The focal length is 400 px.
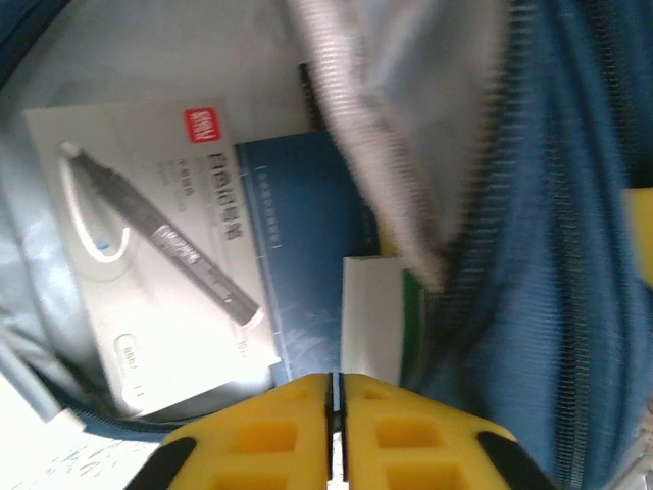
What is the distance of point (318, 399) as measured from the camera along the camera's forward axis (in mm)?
76

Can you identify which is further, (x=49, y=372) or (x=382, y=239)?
(x=382, y=239)

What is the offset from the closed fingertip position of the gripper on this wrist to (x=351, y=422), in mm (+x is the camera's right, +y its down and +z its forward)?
(2, -4, -26)

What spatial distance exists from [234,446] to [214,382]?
0.16 meters

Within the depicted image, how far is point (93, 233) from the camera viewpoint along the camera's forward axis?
0.18 metres

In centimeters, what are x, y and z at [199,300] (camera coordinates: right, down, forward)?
(-6.6, 2.8, 20.1)

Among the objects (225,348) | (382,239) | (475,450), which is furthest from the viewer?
(382,239)

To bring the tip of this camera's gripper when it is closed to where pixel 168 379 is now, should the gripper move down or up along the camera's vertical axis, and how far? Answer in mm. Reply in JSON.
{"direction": "down", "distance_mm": 33}

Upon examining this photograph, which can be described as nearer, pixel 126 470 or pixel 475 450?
pixel 475 450

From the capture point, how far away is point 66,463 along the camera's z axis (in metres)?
0.21

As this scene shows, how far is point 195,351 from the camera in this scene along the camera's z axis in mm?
202

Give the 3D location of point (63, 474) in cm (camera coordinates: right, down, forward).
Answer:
(-14.4, 12.4, 21.3)

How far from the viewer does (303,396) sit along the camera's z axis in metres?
0.08

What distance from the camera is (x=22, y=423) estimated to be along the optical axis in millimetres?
205

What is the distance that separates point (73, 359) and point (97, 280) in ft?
0.16

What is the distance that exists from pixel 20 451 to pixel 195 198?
0.527ft

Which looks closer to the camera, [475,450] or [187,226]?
[475,450]

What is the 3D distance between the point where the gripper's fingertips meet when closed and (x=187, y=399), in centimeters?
15.8

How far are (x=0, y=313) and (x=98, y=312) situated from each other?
1.83 inches

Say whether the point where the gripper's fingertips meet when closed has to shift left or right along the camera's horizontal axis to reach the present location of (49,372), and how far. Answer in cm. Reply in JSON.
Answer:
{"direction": "left", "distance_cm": 13.3}

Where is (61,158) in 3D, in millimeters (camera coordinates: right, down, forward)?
(-115, -37, 169)

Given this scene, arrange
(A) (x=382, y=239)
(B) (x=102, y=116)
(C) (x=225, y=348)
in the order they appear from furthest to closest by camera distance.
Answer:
(A) (x=382, y=239), (C) (x=225, y=348), (B) (x=102, y=116)

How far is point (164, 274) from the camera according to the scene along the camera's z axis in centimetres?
19.1

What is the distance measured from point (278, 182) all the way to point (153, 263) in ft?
0.27

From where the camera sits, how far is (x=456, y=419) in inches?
2.62

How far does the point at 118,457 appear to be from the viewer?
0.23 m

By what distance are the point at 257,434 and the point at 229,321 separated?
5.68 inches
